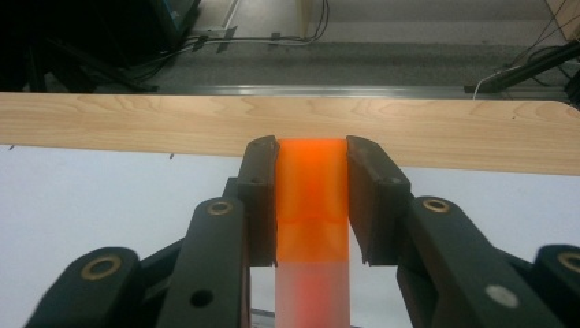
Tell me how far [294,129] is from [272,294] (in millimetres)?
173

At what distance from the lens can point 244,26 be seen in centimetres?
157.3

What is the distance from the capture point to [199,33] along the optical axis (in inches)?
62.17

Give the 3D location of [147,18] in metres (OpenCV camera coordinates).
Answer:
(-0.603, -0.625, 1.254)

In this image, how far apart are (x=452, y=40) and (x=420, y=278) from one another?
1.559 meters

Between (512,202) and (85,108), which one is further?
(85,108)

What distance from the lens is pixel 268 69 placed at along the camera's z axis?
1.360 meters

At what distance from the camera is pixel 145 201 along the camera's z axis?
274 millimetres

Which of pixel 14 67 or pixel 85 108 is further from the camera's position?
pixel 14 67

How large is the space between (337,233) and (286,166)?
0.027 m

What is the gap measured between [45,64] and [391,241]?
1.592m

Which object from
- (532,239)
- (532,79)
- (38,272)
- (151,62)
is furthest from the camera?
(151,62)

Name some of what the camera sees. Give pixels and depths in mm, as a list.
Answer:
- orange-capped tube (311, 198): 97 mm
- wooden strip (137, 123): 359 mm

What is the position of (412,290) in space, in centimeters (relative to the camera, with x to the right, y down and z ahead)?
(3.0, 3.1, 7.2)

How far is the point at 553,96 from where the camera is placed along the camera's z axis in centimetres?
109.4

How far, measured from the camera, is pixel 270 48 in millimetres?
1438

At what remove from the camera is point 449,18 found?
141.4 cm

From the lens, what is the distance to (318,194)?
9.7 centimetres
